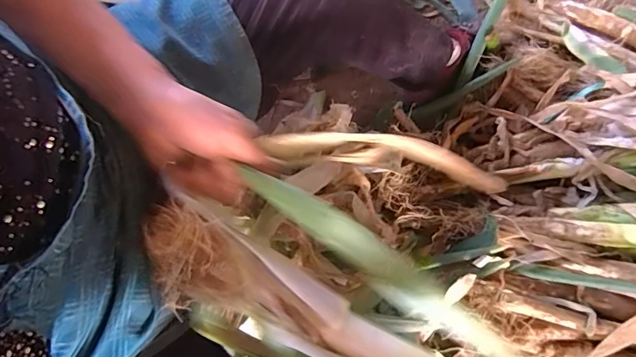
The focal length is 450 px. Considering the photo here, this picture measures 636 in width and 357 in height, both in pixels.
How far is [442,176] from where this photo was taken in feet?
2.233

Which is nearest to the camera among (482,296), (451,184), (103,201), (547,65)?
(103,201)

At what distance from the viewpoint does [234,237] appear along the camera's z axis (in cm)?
33.3

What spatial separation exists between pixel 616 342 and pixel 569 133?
11.97 inches

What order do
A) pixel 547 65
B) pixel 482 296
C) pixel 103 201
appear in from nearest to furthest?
pixel 103 201, pixel 482 296, pixel 547 65

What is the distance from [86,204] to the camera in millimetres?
314

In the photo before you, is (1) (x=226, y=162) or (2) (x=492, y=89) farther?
(2) (x=492, y=89)

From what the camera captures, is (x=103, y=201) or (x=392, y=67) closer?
(x=103, y=201)

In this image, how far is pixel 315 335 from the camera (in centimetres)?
33.3

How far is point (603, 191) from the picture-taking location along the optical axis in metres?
0.680

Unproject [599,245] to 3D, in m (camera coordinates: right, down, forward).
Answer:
(0.367, 0.088, 0.586)

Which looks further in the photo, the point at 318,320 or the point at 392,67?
the point at 392,67

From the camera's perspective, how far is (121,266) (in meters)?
0.332

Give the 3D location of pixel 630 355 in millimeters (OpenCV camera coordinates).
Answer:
(401, 228, 577)

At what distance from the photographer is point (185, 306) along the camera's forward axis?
1.191 feet

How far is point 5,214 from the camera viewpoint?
0.710ft

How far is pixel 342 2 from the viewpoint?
0.514 metres

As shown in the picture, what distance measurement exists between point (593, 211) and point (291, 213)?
493 mm

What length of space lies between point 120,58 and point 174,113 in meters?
0.059

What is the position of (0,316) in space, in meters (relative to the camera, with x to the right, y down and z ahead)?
(-0.150, 0.065, 0.212)

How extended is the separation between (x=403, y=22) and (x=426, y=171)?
0.219 meters

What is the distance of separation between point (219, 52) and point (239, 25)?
1.36 inches

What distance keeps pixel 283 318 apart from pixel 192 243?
8.7 cm
